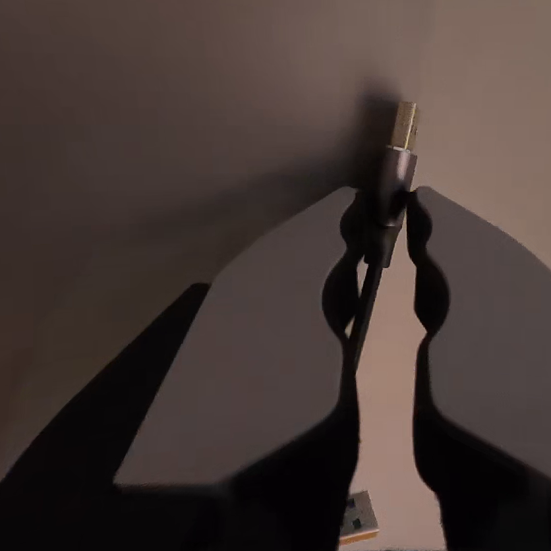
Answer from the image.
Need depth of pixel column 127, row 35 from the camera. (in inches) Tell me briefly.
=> It's roughly 4.6 in from the lens.
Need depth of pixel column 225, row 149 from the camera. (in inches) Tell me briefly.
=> It's roughly 5.1 in from the lens.
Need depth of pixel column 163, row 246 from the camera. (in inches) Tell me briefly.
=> It's roughly 5.2 in from the lens.
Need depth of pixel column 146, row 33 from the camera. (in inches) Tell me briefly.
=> It's roughly 4.6 in from the lens.
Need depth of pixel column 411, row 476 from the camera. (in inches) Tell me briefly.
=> It's roughly 7.1 in from the lens.
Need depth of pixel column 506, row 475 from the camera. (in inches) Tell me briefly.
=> It's roughly 2.5 in from the lens.
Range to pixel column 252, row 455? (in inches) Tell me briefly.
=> Estimated at 2.8 in.
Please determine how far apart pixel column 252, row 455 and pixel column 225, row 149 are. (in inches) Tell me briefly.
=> Estimated: 3.1 in.
